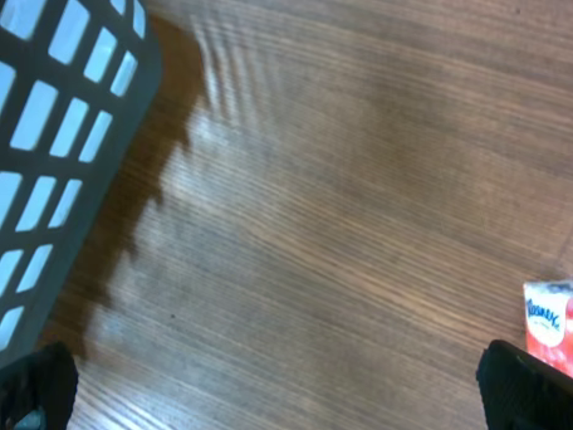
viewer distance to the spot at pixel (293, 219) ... 0.236 m
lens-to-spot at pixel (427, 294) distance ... 0.224 m
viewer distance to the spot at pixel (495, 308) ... 0.218 m
